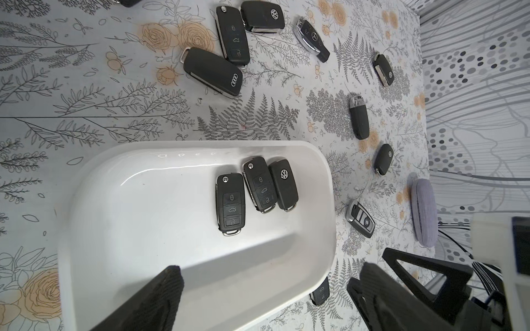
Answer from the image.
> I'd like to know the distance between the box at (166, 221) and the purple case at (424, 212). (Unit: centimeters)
55.6 centimeters
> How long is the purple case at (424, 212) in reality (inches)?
6.5 inches
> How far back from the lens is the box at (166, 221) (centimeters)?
19.8 centimeters
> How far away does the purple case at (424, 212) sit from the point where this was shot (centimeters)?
45.5 centimeters
